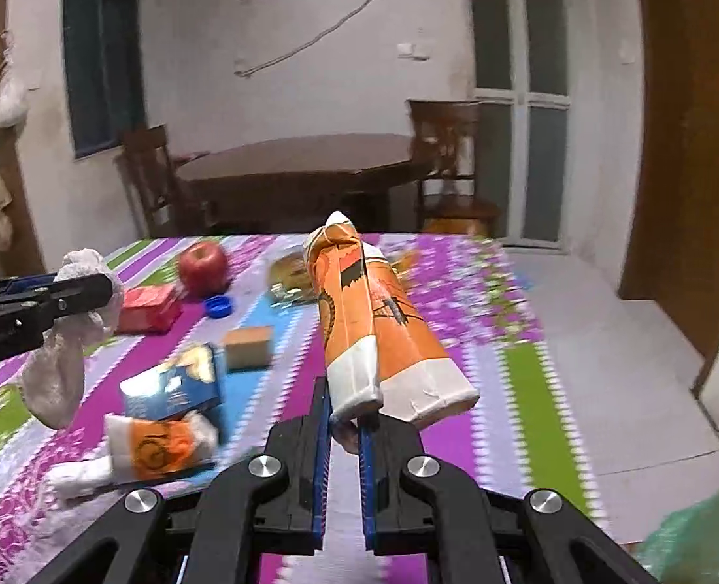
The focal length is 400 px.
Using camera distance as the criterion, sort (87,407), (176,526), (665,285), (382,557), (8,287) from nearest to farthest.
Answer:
(176,526) < (8,287) < (382,557) < (87,407) < (665,285)

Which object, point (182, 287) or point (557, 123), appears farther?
point (557, 123)

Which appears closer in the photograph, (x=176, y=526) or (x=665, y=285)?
(x=176, y=526)

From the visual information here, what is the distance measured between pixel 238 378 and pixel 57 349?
8.78 inches

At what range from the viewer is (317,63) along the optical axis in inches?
82.70

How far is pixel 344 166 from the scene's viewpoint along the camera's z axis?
1.327m

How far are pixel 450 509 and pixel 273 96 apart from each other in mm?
2535

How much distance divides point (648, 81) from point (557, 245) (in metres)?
1.361

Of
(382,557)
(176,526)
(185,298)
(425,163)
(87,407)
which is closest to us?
(176,526)

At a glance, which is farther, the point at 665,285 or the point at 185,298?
the point at 665,285

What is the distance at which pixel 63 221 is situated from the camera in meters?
1.437

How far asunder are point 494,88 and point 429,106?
0.472 meters

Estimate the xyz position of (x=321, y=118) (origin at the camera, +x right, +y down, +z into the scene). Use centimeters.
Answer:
(-22.2, -104.9, 225.9)

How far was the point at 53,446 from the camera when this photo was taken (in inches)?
10.55

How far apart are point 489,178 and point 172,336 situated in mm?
2377

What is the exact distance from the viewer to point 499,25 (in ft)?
6.329

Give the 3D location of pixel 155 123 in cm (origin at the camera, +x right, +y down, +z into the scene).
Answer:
(-133.5, -111.1, 222.4)

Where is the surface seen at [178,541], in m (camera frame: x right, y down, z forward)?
(-0.034, 0.048, 0.060)

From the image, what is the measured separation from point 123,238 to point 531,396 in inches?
85.31

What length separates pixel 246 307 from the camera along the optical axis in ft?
1.631

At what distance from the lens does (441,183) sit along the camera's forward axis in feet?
7.770

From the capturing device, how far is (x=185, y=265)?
1.639 ft

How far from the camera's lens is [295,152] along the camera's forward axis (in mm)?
1706
